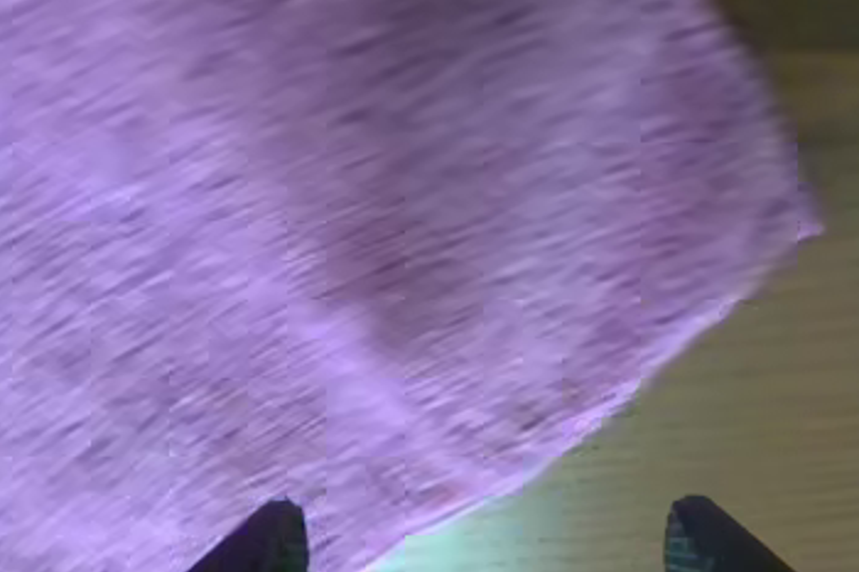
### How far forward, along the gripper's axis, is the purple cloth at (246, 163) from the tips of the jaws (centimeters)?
3.4 cm

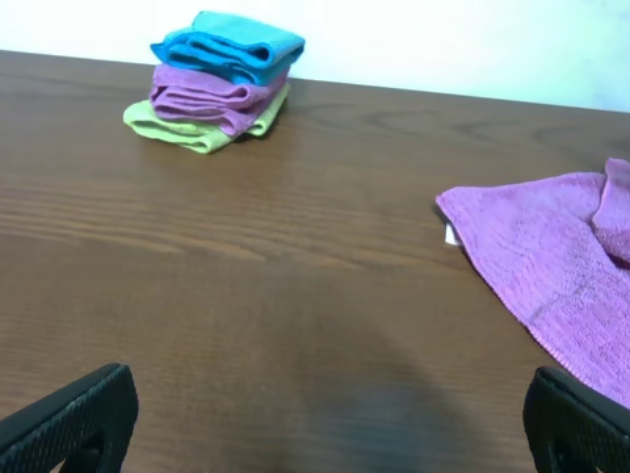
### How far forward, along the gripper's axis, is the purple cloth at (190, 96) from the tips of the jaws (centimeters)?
35.6 cm

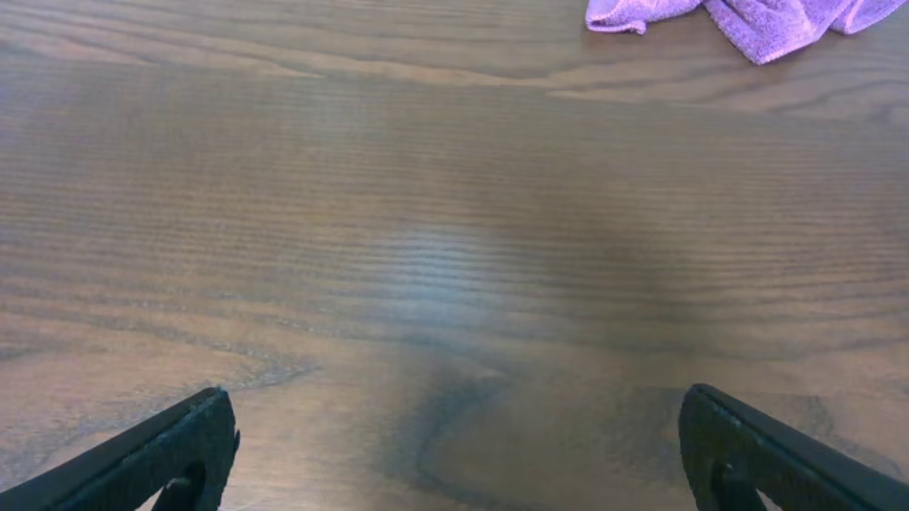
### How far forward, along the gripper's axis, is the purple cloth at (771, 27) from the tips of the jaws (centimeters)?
27.5 cm

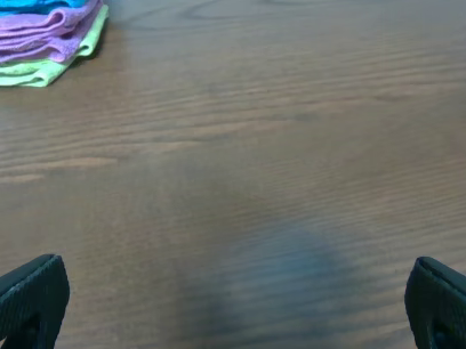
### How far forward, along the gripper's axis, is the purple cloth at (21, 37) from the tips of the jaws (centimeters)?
33.1 cm

